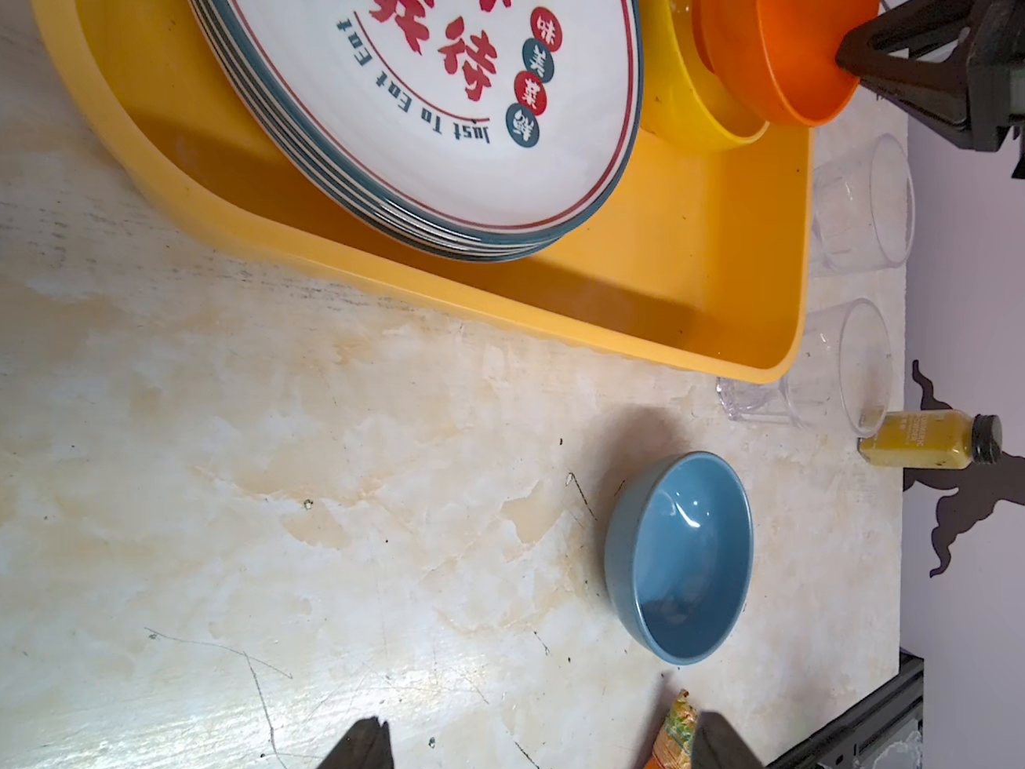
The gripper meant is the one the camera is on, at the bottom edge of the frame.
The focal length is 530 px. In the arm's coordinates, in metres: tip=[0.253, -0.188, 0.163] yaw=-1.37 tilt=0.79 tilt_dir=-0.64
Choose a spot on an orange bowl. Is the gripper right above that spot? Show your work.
Orange bowl: at (764, 70)
Going straight down, the gripper lands at: (300, 589)
Gap right in the image ≈ 0.168 m
Gap up in the image ≈ 0.214 m
Image right, in the arm's axes = (cos(yaw), sin(yaw)) = (cos(-1.37), sin(-1.37)) = (0.199, -0.980)
Image up, in the arm's axes = (-sin(yaw), cos(yaw)) = (0.980, 0.199)
Move = gap right * image right + gap up * image up = 0.168 * (0.199, -0.980) + 0.214 * (0.980, 0.199) = (0.243, -0.122) m
Target = tip + move = (0.253, -0.188) + (0.243, -0.122) = (0.496, -0.310) m
Distance to move = sqrt(0.243^2 + (-0.122)^2) = 0.272 m
Lined up (within 0.02 m)? 0.272 >= 0.02, so no
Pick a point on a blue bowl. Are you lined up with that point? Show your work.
Blue bowl: at (680, 544)
Going straight down, the gripper lands at: (300, 589)
Gap right in the image ≈ 0.239 m
Gap up in the image ≈ -0.003 m
Image right, in the arm's axes = (cos(yaw), sin(yaw)) = (cos(-1.37), sin(-1.37)) = (0.199, -0.980)
Image up, in the arm's axes = (-sin(yaw), cos(yaw)) = (0.980, 0.199)
Move = gap right * image right + gap up * image up = 0.239 * (0.199, -0.980) + (-0.003) * (0.980, 0.199) = (0.045, -0.235) m
Target = tip + move = (0.253, -0.188) + (0.045, -0.235) = (0.298, -0.423) m
Distance to move = sqrt(0.045^2 + (-0.235)^2) = 0.239 m
Lined up (within 0.02 m)? 0.239 >= 0.02, so no
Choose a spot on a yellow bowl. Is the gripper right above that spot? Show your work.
Yellow bowl: at (696, 115)
Going straight down, the gripper lands at: (300, 589)
Gap right in the image ≈ 0.176 m
Gap up in the image ≈ 0.218 m
Image right, in the arm's axes = (cos(yaw), sin(yaw)) = (cos(-1.37), sin(-1.37)) = (0.199, -0.980)
Image up, in the arm's axes = (-sin(yaw), cos(yaw)) = (0.980, 0.199)
Move = gap right * image right + gap up * image up = 0.176 * (0.199, -0.980) + 0.218 * (0.980, 0.199) = (0.249, -0.129) m
Target = tip + move = (0.253, -0.188) + (0.249, -0.129) = (0.502, -0.317) m
Distance to move = sqrt(0.249^2 + (-0.129)^2) = 0.280 m
Lined up (within 0.02 m)? 0.280 >= 0.02, so no
